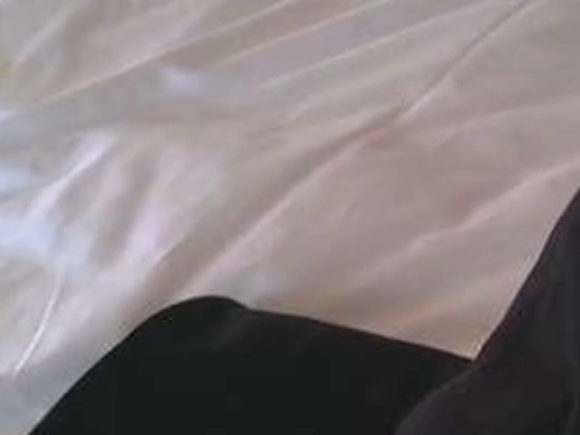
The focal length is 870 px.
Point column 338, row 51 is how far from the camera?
Around 57.6cm.

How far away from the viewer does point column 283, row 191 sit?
42.3cm from the camera.

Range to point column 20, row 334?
It's roughly 36.9cm from the lens.

